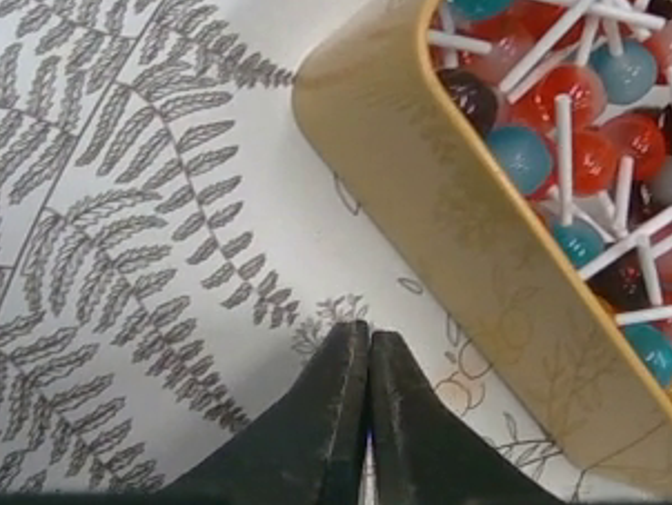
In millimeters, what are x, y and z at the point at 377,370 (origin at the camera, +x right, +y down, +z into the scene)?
(6, 16, 120)

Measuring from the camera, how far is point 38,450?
0.149 meters

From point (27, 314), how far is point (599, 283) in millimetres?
110

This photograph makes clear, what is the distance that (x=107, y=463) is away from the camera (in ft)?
0.503

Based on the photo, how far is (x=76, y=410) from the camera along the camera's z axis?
0.498 ft

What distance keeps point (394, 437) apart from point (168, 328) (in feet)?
0.241

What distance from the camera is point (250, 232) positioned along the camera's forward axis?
0.536 ft

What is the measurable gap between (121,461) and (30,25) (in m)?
0.076

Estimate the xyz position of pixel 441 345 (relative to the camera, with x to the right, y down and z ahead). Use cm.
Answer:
(2.2, 1.9, 17.8)

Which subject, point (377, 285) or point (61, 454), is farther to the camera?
point (377, 285)

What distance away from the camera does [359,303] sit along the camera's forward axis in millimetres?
172

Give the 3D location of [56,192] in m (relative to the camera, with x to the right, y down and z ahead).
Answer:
(-0.047, -0.010, 0.150)

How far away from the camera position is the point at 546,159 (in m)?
0.156

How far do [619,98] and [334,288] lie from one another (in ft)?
0.239

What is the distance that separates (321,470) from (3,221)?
86 mm

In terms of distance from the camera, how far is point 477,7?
0.162 metres

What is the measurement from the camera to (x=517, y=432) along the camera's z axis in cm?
18.5

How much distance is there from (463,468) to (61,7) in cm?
10.8

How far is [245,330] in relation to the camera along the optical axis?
163mm
